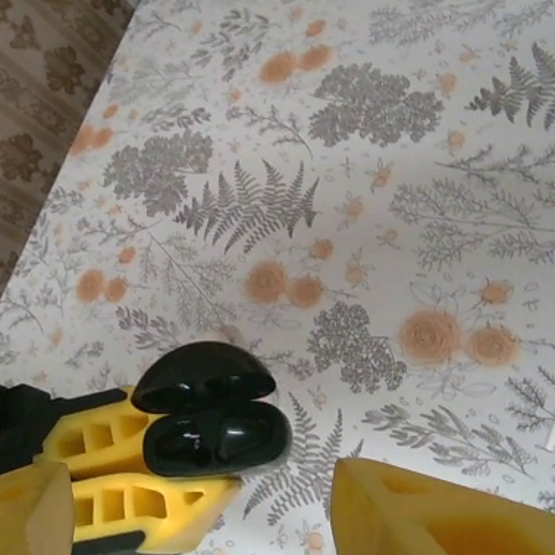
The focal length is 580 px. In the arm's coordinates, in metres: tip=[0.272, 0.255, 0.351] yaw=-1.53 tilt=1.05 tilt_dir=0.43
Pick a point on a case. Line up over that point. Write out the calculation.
Case: pixel (206, 433)
Where the gripper would land: (507, 548)
Offset right in the picture ~ -0.046 m
Offset up in the picture ~ 0.027 m
Picture right, in the arm's axes = (cos(yaw), sin(yaw)) = (cos(-1.53), sin(-1.53)) = (0.041, -0.999)
Picture up, in the arm's axes = (-sin(yaw), cos(yaw)) = (0.999, 0.041)
Move = offset right * picture right + offset up * picture up = -0.046 * (0.041, -0.999) + 0.027 * (0.999, 0.041) = (0.025, 0.047) m
New position = tip + move = (0.272, 0.255) + (0.025, 0.047) = (0.297, 0.302) m
Distance to move = sqrt(0.025**2 + 0.047**2) = 0.053 m
Lined up before moving (within 0.02 m)? 0.053 >= 0.02, so no
